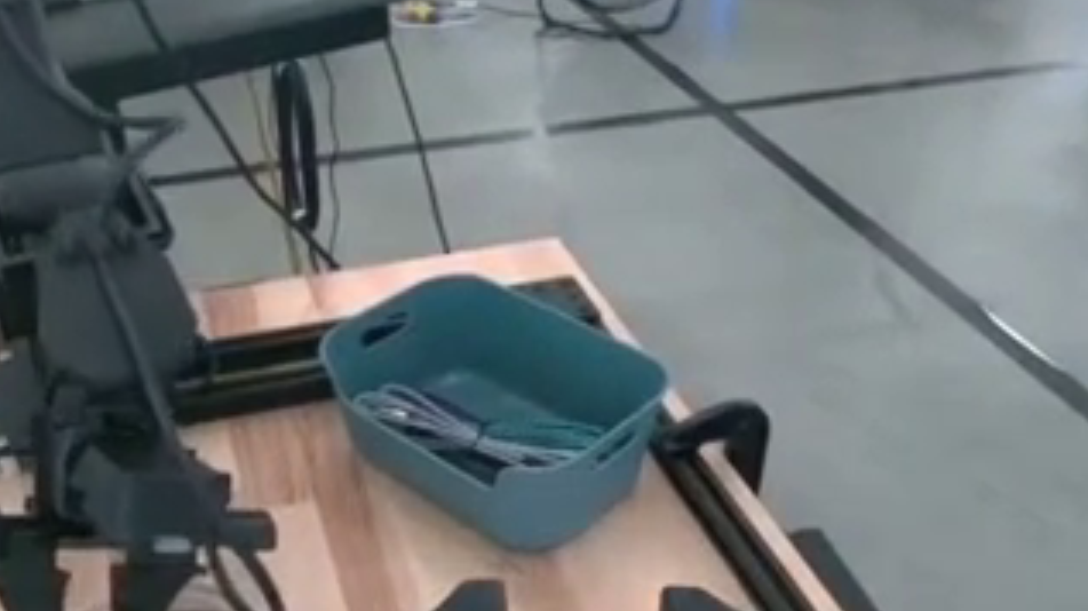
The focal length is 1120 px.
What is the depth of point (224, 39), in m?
1.04
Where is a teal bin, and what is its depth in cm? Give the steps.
Location: (519, 365)
Endpoints: (337, 330), (638, 481)
Span in the image = sqrt((638 - 337)**2 + (481 - 330)**2) = 337 px
True span ~ 22.2 cm
Distance = focal length * true span / span in the image = 1120 * 22.2 / 337 = 73.8 cm
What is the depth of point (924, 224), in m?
2.94
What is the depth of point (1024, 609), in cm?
184.6
